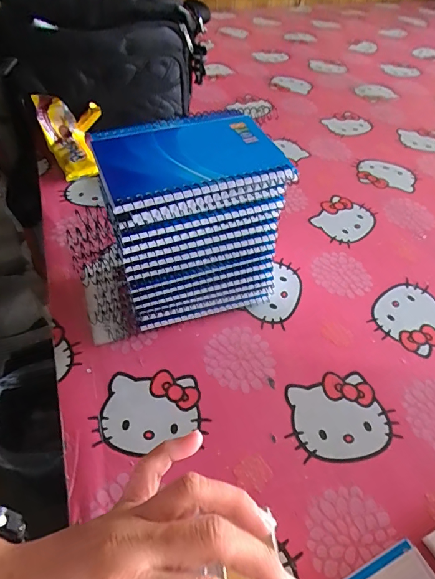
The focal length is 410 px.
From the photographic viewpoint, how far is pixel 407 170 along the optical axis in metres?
0.588

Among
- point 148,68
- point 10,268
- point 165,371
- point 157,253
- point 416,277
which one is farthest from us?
point 10,268

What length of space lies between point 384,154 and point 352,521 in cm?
52.0

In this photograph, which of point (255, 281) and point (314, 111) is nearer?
point (255, 281)

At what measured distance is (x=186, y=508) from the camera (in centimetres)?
18.9

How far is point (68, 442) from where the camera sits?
315 millimetres

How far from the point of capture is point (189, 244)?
32.1cm

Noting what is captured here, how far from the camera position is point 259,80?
30.78 inches

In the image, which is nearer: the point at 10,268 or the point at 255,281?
the point at 255,281

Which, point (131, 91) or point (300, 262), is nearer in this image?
point (300, 262)

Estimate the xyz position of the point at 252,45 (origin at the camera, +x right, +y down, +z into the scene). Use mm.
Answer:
(81, -560, 931)

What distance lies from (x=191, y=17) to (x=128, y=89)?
12.9 centimetres

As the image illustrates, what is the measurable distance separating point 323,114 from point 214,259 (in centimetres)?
48.1

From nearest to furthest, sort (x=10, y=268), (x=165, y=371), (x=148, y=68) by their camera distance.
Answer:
(x=165, y=371), (x=148, y=68), (x=10, y=268)

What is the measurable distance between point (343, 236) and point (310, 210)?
6.0cm

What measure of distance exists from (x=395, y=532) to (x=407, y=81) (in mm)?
829

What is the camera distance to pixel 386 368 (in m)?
0.368

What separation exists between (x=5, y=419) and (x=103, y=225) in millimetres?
896

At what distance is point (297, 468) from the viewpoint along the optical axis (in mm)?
307

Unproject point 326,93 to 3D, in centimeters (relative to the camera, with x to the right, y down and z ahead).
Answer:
(20.5, -36.7, 76.1)

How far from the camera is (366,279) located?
44.2 centimetres

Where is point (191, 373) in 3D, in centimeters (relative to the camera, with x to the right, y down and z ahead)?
(-2.3, 7.3, 35.6)

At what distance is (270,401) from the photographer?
342 millimetres
